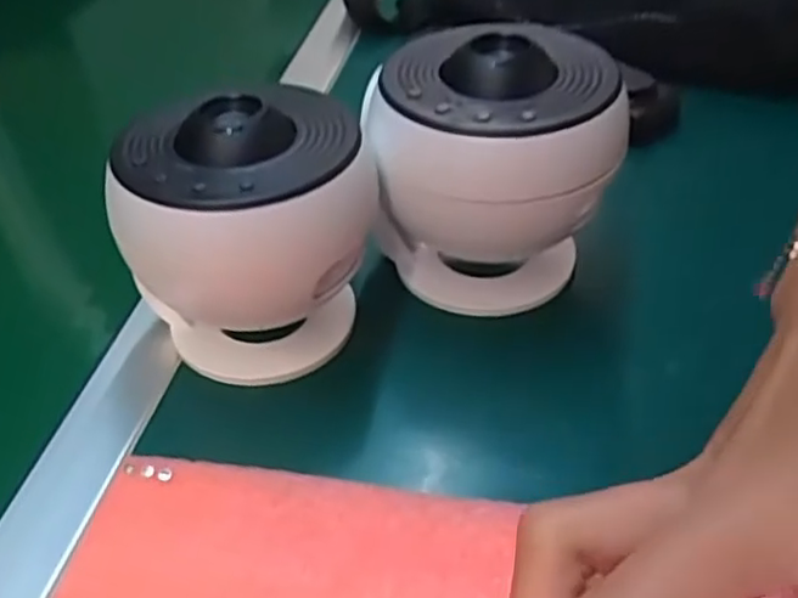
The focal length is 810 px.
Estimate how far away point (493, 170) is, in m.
0.334
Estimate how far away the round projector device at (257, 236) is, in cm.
35.6
